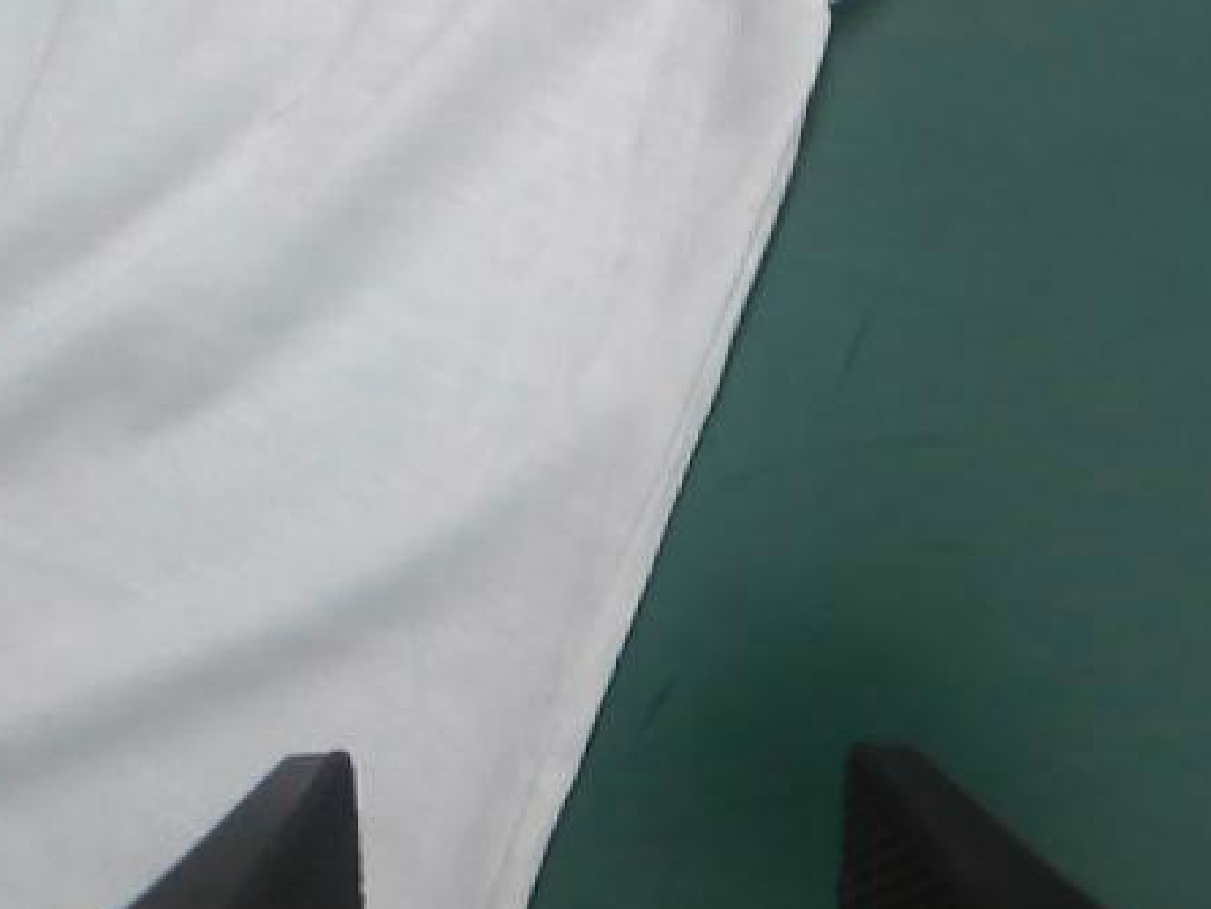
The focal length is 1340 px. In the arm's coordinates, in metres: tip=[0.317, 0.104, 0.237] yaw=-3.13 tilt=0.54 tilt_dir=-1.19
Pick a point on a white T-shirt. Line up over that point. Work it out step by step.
White T-shirt: pixel (226, 297)
Where the gripper would land: (731, 755)
Error right in the picture ≈ -0.114 m
Error up in the picture ≈ 0.099 m
Picture right, in the arm's axes = (cos(yaw), sin(yaw)) = (cos(-3.13), sin(-3.13)) = (-1.000, -0.012)
Picture up, in the arm's axes = (-sin(yaw), cos(yaw)) = (0.012, -1.000)
Move = error right × picture right + error up × picture up = -0.114 × (-1.000, -0.012) + 0.099 × (0.012, -1.000) = (0.115, -0.098) m
New position = tip + move = (0.317, 0.104) + (0.115, -0.098) = (0.432, 0.006) m
Distance to move = √(0.115² + (-0.098)²) = 0.151 m
Lined up already (within 0.02 m)? 0.151 ≥ 0.02, so no
